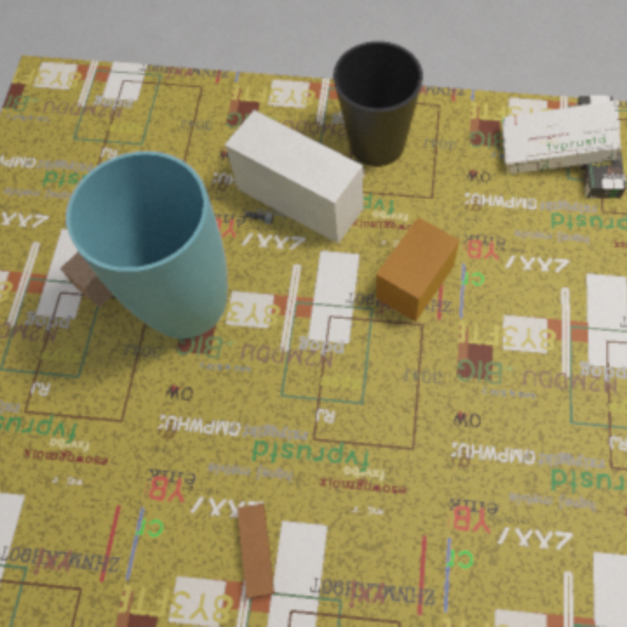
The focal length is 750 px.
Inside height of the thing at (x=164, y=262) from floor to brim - 14.2 centimeters
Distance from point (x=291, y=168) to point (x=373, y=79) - 12.5 centimeters
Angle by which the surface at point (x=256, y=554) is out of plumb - 90 degrees
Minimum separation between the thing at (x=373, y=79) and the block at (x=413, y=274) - 8.1 centimeters
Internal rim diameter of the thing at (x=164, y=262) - 9.0 centimeters
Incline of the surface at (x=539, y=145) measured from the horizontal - 14 degrees
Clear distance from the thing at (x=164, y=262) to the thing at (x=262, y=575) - 14.5 centimeters
